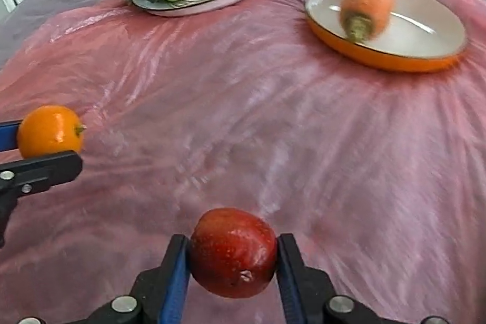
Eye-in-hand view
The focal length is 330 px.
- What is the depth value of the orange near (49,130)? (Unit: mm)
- ~154mm
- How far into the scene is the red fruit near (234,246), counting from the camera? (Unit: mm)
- ~102mm
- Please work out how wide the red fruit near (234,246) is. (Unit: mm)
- ~29mm
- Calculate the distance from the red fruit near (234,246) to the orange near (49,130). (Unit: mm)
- ~119mm
